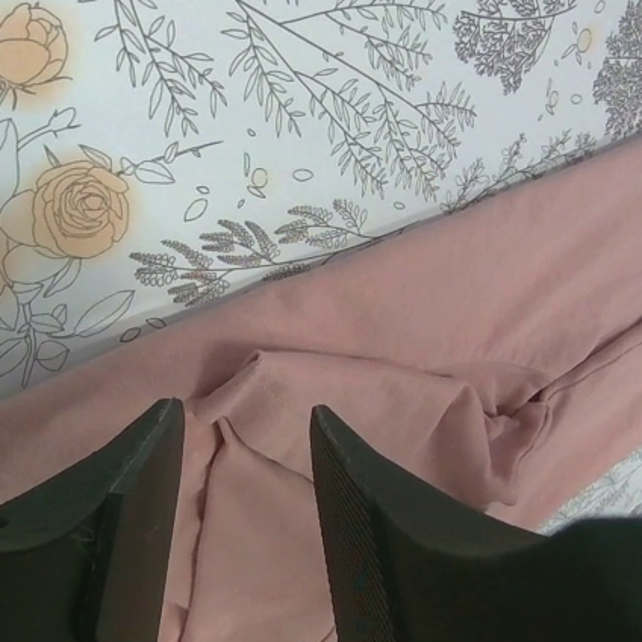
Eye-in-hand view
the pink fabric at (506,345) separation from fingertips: 0.185 metres
